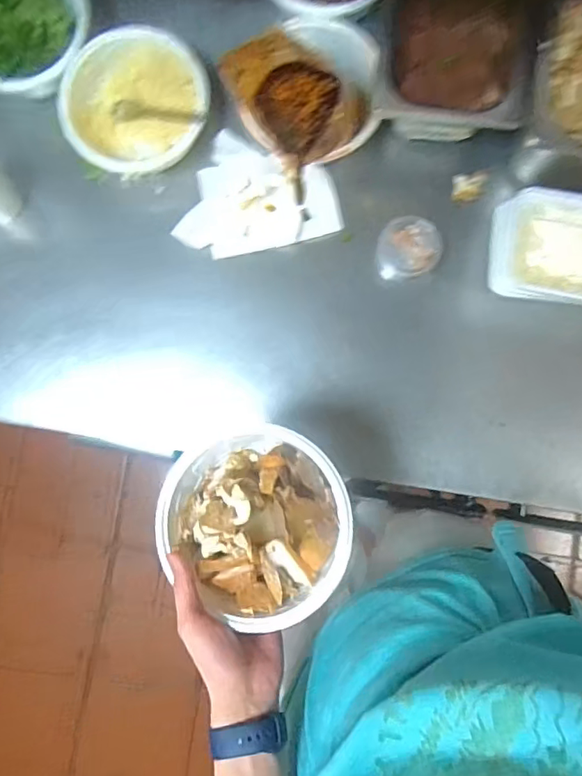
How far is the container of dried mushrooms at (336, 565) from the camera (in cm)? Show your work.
Edges: (253, 422), (253, 633)
Physical size ≈ 18.8 cm
Size in pixels = 633 - 422 = 211 px
Focal length ≈ 530 px
Distance from the camera = focal length × physical size / size in pixels = 530 × 18.8 / 211 = 47.2 cm
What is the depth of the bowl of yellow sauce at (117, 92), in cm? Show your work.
Edges: (57, 101), (210, 101)
Physical size ≈ 18.7 cm
Size in pixels = 210 - 57 = 153 px
Distance from the camera = focal length × physical size / size in pixels = 530 × 18.7 / 153 = 64.8 cm
